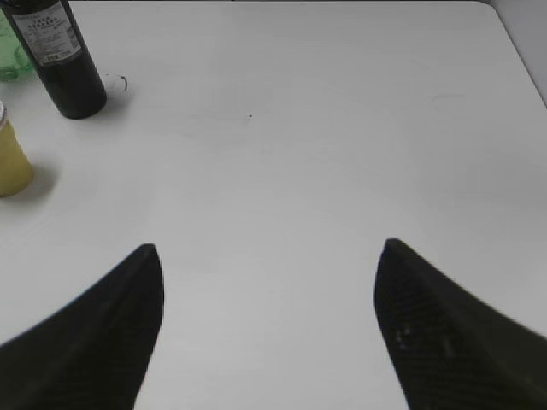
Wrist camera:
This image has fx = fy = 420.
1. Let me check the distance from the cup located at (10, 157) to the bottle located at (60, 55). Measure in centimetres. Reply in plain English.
From the cup located at (10, 157) to the bottle located at (60, 55) it is 11.5 centimeters.
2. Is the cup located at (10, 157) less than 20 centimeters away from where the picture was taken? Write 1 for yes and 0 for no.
0
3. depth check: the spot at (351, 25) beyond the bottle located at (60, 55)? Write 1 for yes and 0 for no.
1
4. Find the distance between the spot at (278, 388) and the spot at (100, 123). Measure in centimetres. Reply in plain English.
Between the spot at (278, 388) and the spot at (100, 123), the distance is 34.9 centimeters.
